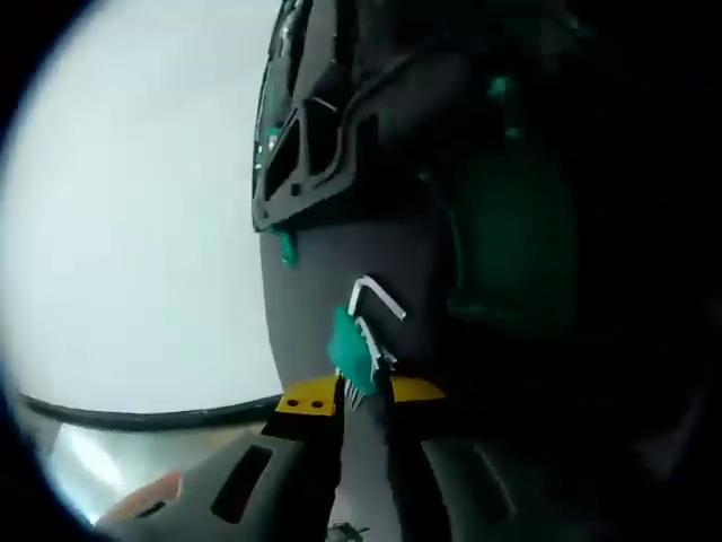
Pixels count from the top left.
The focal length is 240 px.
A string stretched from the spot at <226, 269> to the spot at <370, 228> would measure 0.526 m.
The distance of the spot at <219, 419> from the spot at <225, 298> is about 0.372 m.
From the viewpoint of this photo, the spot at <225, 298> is 0.527 m away.
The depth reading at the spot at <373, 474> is 0.158 m.
